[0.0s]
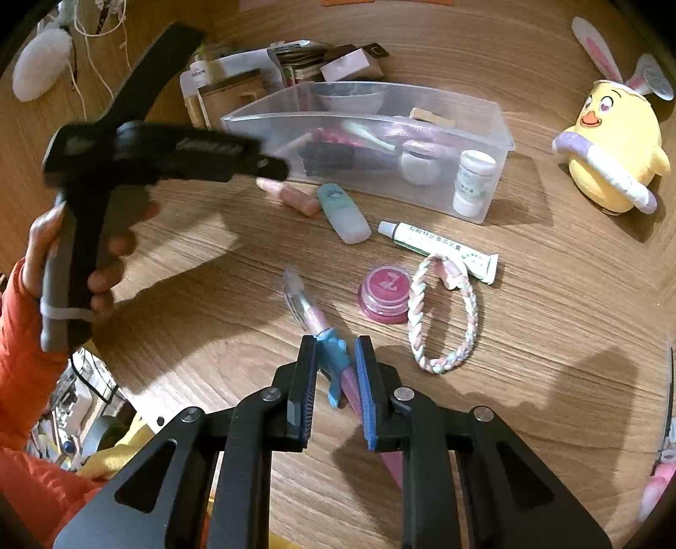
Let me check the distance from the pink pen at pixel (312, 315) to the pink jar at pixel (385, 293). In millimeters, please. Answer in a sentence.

It's about 40 mm.

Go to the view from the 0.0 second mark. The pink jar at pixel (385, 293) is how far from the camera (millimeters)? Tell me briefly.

Roughly 136 mm.

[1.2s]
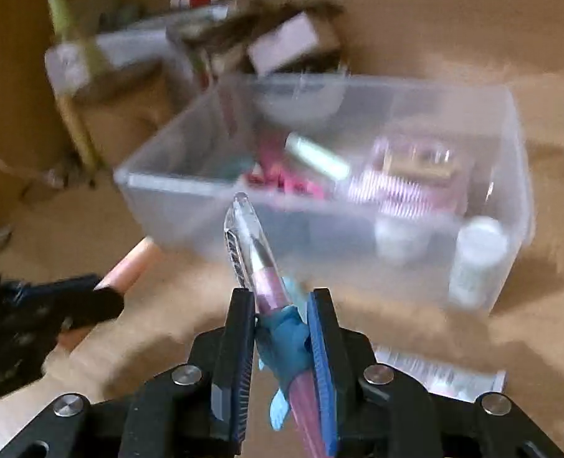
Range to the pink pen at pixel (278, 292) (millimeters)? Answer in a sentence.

The depth is 129 mm.

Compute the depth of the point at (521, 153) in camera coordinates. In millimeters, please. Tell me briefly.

187 mm from the camera.

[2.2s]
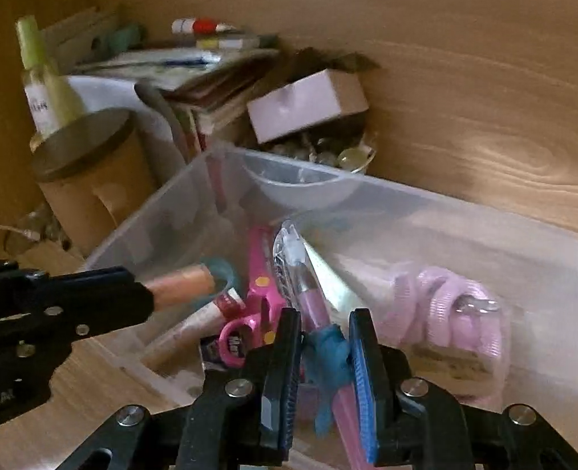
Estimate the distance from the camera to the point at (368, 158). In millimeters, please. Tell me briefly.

About 258 mm.

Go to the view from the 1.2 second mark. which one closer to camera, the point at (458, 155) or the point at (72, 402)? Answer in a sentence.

It looks like the point at (72, 402) is nearer.

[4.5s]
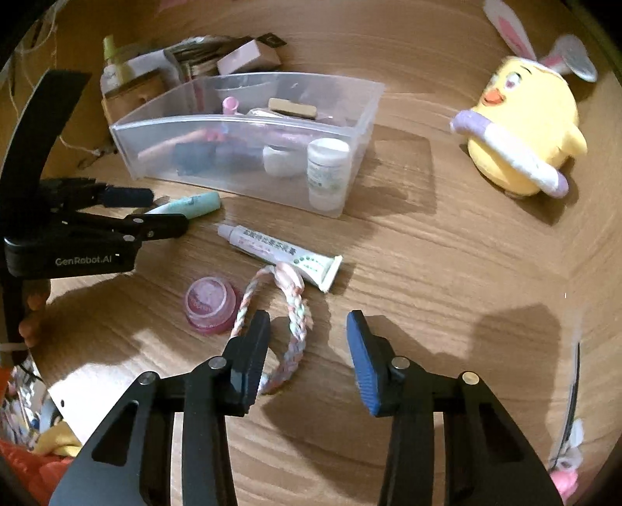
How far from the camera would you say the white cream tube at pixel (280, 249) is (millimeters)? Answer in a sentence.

The white cream tube at pixel (280, 249) sits about 144 mm away.

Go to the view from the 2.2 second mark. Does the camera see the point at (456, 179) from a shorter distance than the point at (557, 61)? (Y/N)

N

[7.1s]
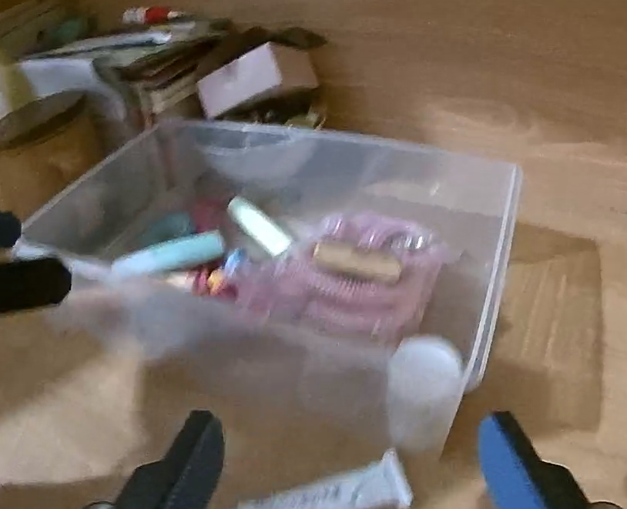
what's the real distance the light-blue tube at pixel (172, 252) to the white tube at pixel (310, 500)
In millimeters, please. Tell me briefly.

Best guess: 168 mm.

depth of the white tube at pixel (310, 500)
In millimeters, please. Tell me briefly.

Estimated at 174 mm.

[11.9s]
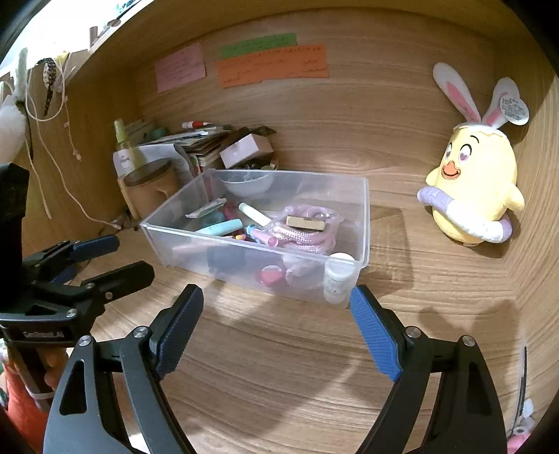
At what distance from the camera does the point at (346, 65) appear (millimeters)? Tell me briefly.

Depth: 255 mm.

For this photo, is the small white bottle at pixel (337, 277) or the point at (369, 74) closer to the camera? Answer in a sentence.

The small white bottle at pixel (337, 277) is the nearer one.

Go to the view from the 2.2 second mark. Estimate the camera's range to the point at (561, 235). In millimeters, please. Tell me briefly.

155 mm or so.

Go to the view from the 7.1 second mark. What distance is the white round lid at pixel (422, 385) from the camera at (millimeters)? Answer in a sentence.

I'd estimate 159 mm.

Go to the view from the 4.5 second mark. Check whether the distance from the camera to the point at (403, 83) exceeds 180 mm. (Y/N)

Y

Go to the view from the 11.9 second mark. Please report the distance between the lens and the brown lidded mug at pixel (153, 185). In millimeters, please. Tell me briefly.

Looks like 284 mm.

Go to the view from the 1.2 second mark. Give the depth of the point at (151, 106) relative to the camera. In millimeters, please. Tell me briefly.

Depth: 301 mm.

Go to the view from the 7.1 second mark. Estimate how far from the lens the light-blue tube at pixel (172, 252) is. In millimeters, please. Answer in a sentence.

It's roughly 280 mm from the lens.

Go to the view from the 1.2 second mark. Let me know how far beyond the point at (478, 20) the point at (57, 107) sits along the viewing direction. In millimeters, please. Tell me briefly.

140 mm more distance.

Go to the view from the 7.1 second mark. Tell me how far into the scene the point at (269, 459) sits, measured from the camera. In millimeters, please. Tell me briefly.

Somewhere near 204 mm.

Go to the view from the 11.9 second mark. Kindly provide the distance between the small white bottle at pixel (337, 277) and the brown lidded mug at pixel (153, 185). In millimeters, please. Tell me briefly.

Approximately 282 mm.

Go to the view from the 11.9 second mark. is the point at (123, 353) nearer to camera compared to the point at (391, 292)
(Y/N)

Y

